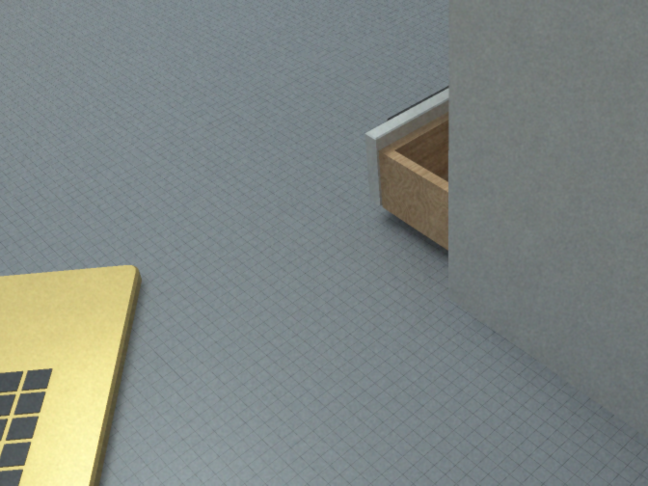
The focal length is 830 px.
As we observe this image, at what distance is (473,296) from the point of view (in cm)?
55.0

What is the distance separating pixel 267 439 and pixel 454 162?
20.2cm

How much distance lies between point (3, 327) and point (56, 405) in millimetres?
90

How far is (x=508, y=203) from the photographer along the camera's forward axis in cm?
47.4

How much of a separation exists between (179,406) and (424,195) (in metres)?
0.219

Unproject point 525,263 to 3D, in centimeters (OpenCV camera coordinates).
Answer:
(12.0, 1.2, 48.8)

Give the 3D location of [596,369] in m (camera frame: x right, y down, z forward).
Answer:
(0.161, 0.075, 0.482)

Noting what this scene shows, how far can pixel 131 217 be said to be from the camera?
0.681m

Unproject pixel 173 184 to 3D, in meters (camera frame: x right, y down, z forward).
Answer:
(-0.128, -0.050, 0.710)

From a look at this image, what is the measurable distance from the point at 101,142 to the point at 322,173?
8.52 inches

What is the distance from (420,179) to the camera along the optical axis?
1.892 ft

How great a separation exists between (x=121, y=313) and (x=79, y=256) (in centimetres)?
9.3

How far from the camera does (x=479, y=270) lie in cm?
53.0

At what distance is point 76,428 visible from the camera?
50.9cm

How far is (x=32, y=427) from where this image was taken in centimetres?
51.1

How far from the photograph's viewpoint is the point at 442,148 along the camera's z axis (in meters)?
0.636

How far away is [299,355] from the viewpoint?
1.806ft
